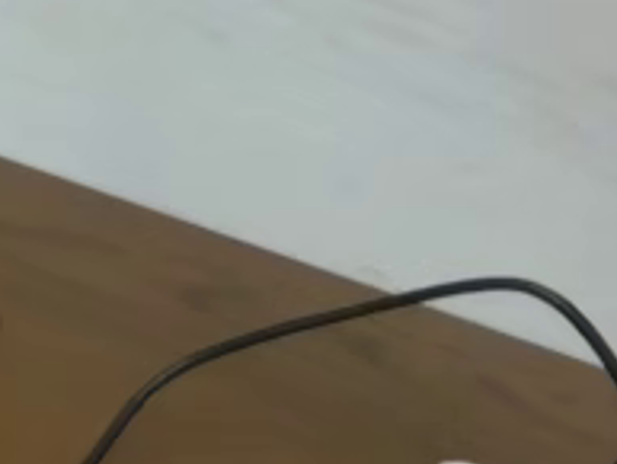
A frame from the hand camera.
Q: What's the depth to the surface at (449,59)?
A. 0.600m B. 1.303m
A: A. 0.600m
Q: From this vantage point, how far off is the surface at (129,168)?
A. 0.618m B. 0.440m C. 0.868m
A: A. 0.618m
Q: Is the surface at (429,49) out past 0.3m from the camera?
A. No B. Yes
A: B. Yes
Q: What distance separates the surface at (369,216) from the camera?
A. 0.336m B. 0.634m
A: B. 0.634m
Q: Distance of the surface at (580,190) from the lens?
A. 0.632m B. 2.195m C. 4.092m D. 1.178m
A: A. 0.632m
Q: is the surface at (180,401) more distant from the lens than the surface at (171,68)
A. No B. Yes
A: A. No
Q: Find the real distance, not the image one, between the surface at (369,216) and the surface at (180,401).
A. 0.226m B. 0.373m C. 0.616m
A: A. 0.226m
